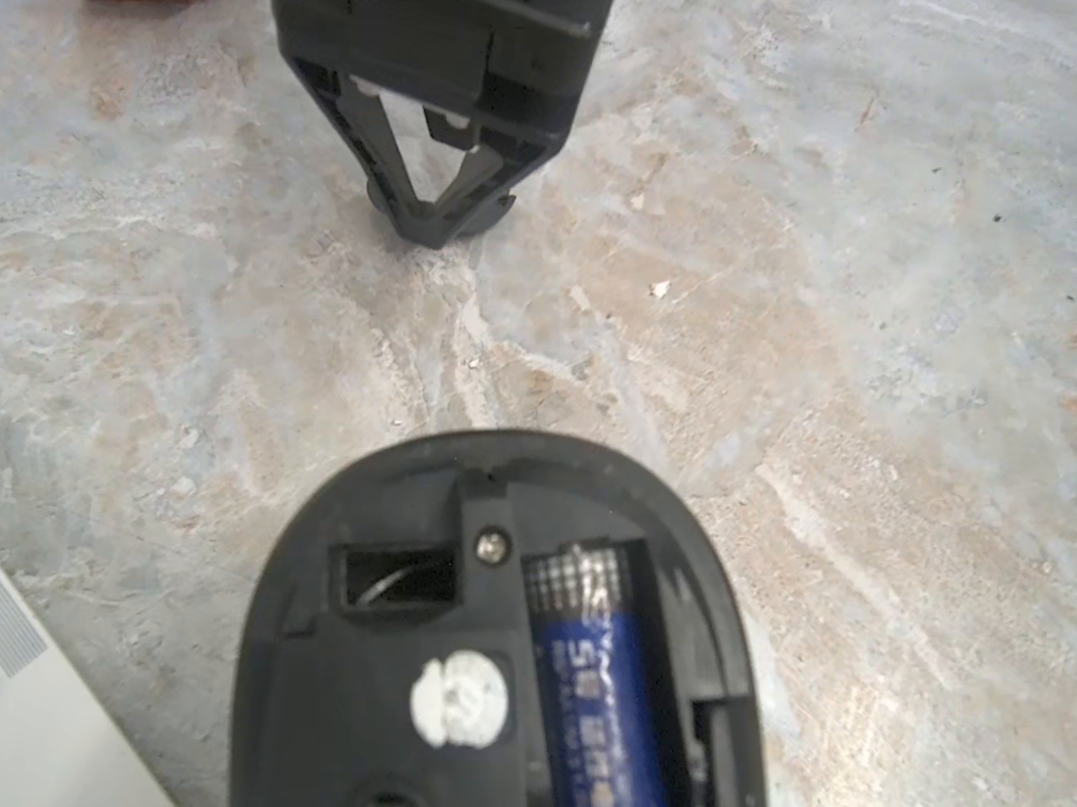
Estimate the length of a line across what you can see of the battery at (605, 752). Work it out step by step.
Real span ≈ 1.1 cm
Opposite edges: (552, 761), (657, 745)
Apparent span = √((657 − 552)² + (761 − 745)²) = 106 px
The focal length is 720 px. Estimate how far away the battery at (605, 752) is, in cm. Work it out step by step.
Distance = focal length × real span ÷ apparent span = 720 × 1.1 ÷ 106 = 7.5 cm
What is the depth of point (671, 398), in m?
0.238
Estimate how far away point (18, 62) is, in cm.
30.7
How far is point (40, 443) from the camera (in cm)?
22.0
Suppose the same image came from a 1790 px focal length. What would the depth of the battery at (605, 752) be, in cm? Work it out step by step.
Distance = focal length × real span ÷ apparent span = 1790 × 1.1 ÷ 106 = 18.6 cm
